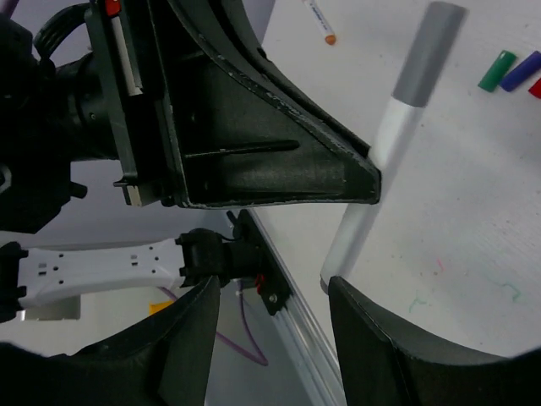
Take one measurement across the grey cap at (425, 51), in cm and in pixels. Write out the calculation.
Physical size: about 1.2 cm
Opposite edges: (412, 46), (445, 60)
Size in pixels = sqrt((445 - 412)^2 + (60 - 46)^2) = 36 px
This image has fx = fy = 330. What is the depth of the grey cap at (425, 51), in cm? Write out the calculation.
Depth = focal length * physical size / size in pixels = 330 * 1.2 / 36 = 11.0 cm
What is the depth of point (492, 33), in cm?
27.1
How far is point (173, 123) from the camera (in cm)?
13.9
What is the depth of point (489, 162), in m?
0.27
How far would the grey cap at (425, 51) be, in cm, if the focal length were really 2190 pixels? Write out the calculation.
Depth = focal length * physical size / size in pixels = 2190 * 1.2 / 36 = 73.0 cm
